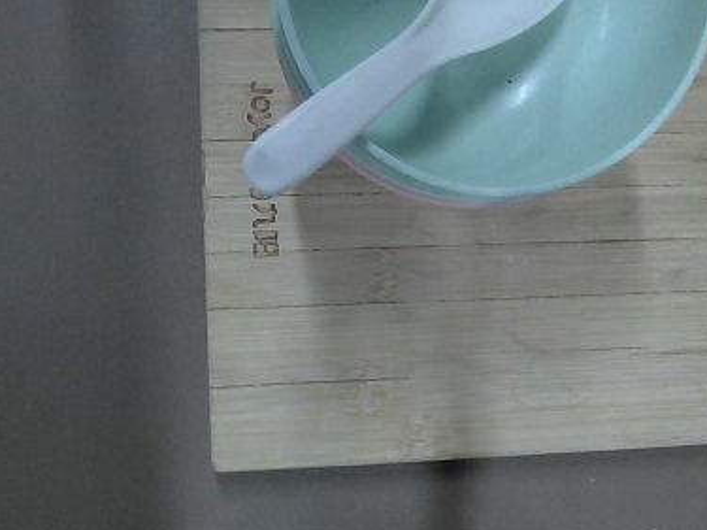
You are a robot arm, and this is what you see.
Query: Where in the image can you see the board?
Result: [536, 363]
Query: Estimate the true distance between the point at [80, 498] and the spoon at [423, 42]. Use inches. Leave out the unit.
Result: 8.8
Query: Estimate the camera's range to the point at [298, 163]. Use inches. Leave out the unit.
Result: 9.5
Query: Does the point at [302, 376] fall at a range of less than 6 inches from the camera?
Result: No
